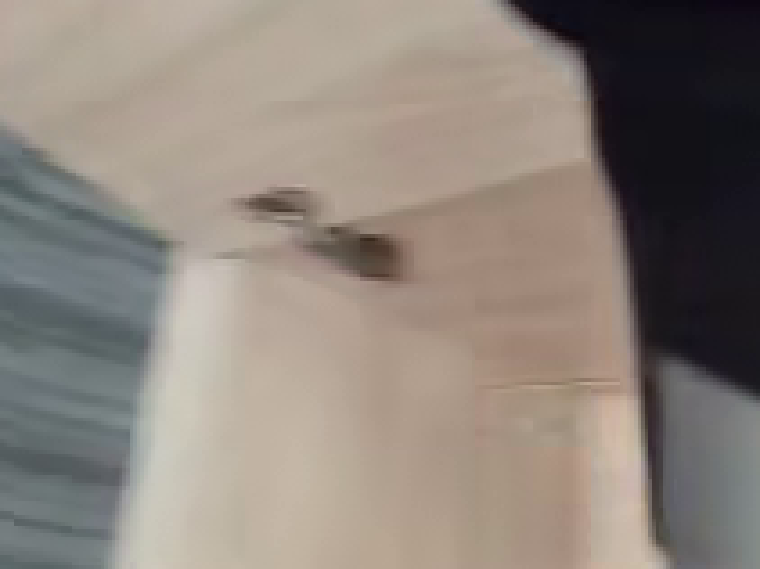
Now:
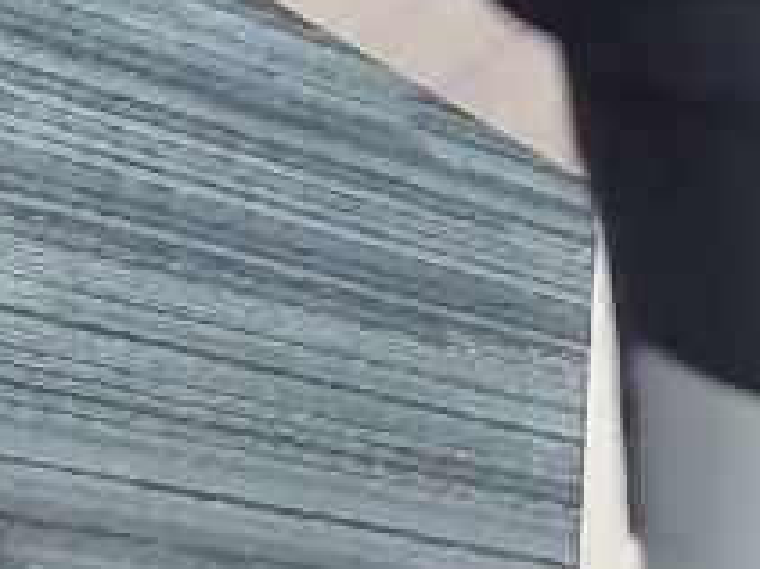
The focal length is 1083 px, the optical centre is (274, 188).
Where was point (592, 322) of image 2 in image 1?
[166, 338]
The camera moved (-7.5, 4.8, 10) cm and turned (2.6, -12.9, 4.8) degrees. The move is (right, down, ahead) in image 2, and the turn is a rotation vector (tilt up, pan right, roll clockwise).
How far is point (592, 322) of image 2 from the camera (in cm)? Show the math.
Same point in image 1: (166, 338)
Lens distortion: small
Without the rotation = (166, 338) rotated by (-2.6, 12.9, -4.8) degrees = (426, 388)
Parallax in x = 426 - 592 = -166 px
Pixels from centre = 426 - 274 = 152 px
Depth = (focal length * move right - pixels from centre * move ahead) / parallax = (1083 * (-7.5) - 152 * 10) / (-166) = (-8122.5 - 1520) / (-166) = -9642.5 / (-166) = 58.1 cm
